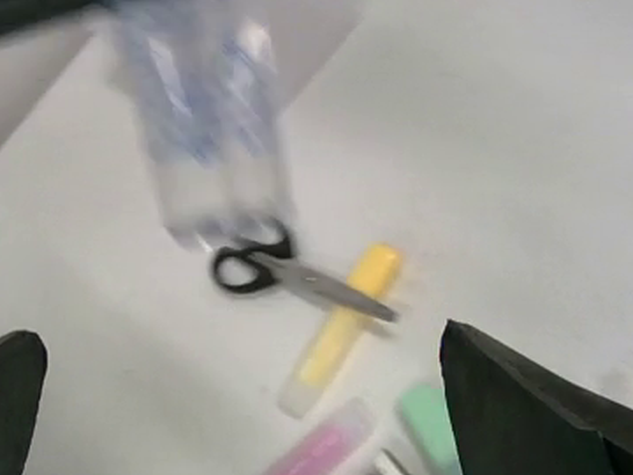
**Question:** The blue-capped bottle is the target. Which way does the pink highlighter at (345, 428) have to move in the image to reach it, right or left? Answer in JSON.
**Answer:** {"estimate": "left"}

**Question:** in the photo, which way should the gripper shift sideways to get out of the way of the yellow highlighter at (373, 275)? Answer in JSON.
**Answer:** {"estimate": "left"}

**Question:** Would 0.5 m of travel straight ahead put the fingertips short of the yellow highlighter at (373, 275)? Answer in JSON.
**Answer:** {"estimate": false}

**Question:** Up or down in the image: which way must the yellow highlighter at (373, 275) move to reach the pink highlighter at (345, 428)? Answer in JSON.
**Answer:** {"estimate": "down"}

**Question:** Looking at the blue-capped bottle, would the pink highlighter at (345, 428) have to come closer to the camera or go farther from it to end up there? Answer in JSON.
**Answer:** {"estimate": "closer"}

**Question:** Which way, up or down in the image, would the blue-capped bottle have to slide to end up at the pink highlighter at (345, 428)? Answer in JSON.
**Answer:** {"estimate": "down"}

